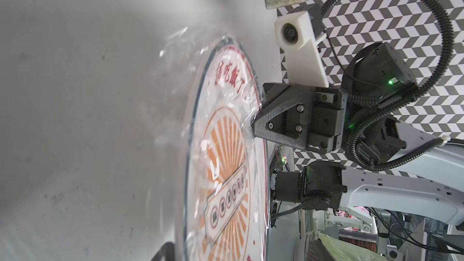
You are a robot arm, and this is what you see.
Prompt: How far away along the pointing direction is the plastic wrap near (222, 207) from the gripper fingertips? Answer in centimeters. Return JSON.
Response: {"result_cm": 4.4}

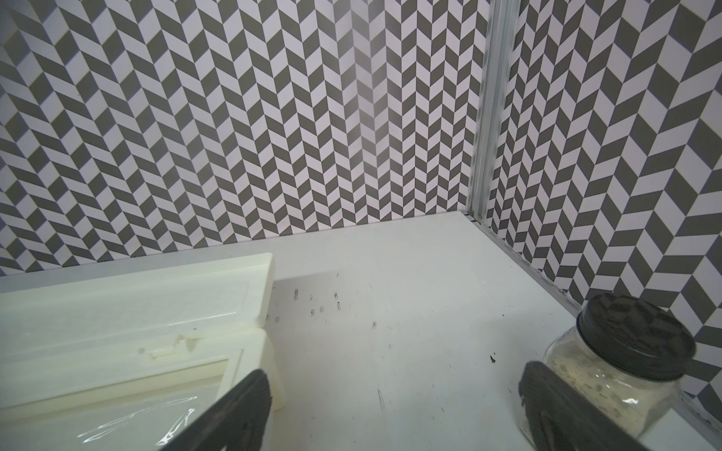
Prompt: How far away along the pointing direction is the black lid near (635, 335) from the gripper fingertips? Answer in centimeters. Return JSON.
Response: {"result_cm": 3.3}

